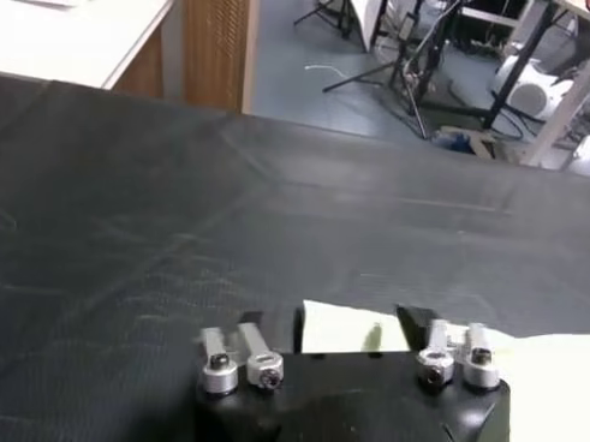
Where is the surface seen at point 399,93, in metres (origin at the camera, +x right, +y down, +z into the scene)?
(0.630, -0.767, 2.332)

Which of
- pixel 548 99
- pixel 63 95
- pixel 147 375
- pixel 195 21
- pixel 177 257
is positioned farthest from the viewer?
pixel 548 99

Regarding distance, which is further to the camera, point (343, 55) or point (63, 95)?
point (343, 55)

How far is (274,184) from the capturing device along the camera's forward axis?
30.6 cm

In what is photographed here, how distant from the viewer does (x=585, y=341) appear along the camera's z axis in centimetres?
24.6

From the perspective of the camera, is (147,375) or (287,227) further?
(287,227)

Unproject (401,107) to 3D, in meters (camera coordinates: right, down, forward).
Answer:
(0.620, -0.655, 2.243)

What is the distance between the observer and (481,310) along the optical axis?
0.836 feet

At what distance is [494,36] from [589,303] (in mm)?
3837

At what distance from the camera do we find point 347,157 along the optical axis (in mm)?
349

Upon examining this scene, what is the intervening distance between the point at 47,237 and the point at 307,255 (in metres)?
0.153

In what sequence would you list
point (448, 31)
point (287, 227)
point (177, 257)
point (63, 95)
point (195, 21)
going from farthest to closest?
point (448, 31) > point (195, 21) > point (63, 95) > point (287, 227) > point (177, 257)

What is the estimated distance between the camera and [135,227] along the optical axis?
0.253 metres

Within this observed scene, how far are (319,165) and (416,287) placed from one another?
0.133 meters

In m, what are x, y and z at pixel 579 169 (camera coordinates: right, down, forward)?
(1.392, -0.249, 1.823)

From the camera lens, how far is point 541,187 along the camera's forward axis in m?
0.376

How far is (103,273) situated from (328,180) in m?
0.175

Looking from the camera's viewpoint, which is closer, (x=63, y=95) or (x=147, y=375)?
(x=147, y=375)

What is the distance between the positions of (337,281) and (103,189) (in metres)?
0.166

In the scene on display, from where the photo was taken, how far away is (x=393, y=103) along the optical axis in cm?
224.9

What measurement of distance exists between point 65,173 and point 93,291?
10.1 cm

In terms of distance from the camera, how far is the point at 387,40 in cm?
301.8

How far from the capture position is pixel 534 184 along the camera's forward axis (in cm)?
37.9
